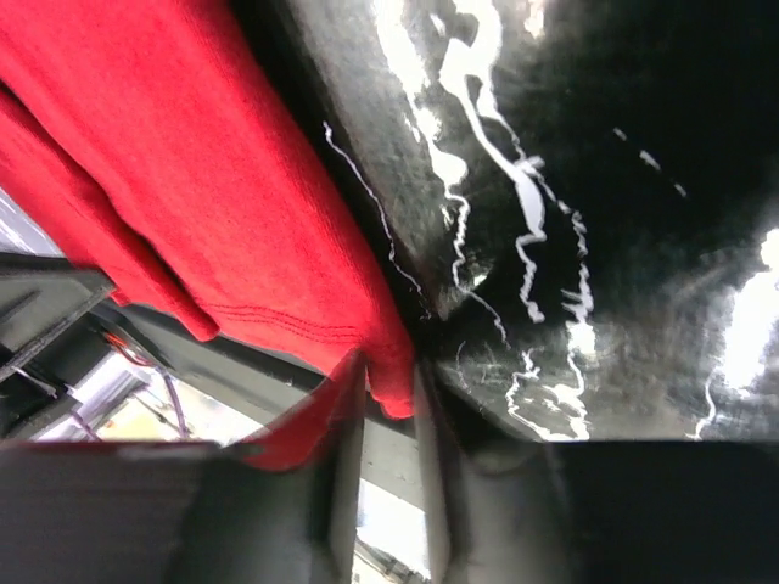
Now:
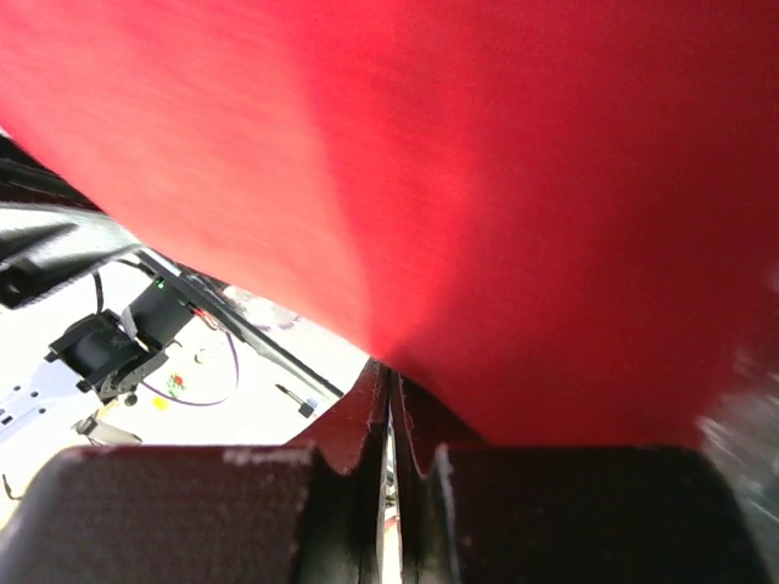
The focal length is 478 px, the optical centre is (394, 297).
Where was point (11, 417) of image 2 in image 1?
out of view
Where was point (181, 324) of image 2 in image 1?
[96, 358]
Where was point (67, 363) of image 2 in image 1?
out of view
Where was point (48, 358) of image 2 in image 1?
out of view
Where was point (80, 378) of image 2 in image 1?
out of view
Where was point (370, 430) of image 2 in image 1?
on the gripper
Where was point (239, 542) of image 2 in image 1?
on the gripper
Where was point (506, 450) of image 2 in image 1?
on the gripper
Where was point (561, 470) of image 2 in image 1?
on the gripper
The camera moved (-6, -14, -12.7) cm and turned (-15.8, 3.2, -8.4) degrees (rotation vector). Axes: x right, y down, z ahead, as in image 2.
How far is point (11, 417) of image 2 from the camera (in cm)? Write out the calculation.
Match in image 1: out of view, so can't triangulate
Depth by eye ≈ 44.1 cm
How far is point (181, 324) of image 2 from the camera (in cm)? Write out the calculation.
Match in image 1: (96, 358)
Lens distortion: small
With the camera's turn undone = (96, 358) rotated by (15.8, -3.2, 8.4) degrees = (56, 177)
Shift in y = 177 − 324 = -147 px
Pixels from centre = 177 − 297 = -120 px
Depth = (focal length × move down − pixels from centre × move ahead) / shift = (478 × (-14) − (-120) × (-12.7)) / (-147) = (-6692 − 1524) / (-147) = -8216 / (-147) = 55.9 cm
